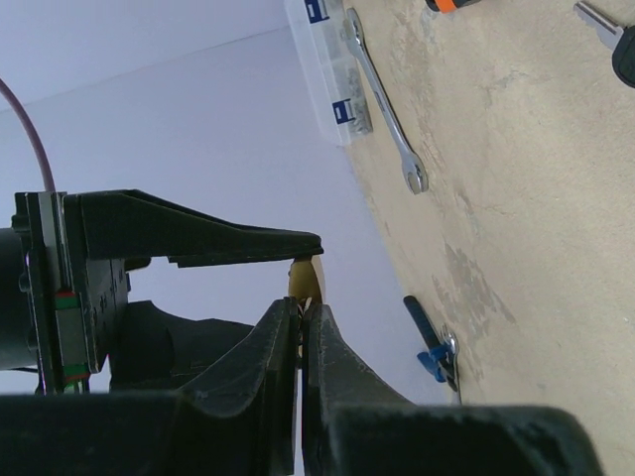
Which one is more in the foreground, the surface at (30, 60) or the surface at (521, 236)? the surface at (521, 236)
Which lies at the greater depth: the surface at (334, 388) or the surface at (283, 274)? the surface at (283, 274)
Farther one, the surface at (135, 82) or the surface at (402, 375)? the surface at (135, 82)
How far from the camera would you say the surface at (234, 86) is? 799 mm
In the actual world, the surface at (234, 86) is how far from the surface at (521, 236)? 650 mm
